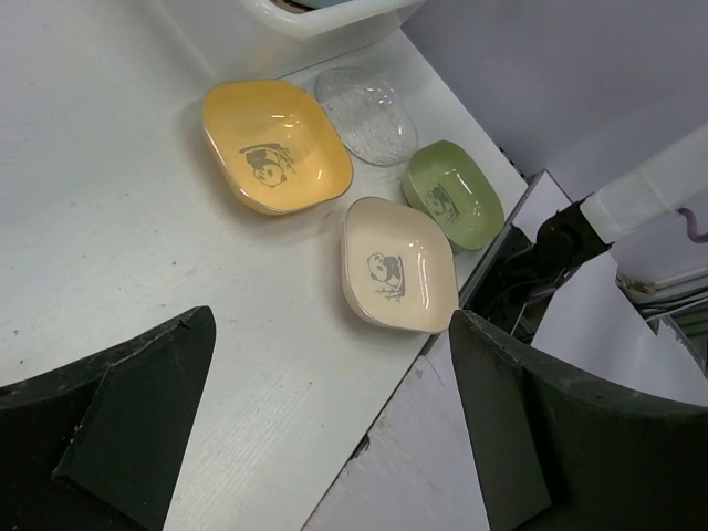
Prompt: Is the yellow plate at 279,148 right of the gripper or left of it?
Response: left

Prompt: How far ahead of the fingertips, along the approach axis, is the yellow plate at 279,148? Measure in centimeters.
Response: 30.8 cm

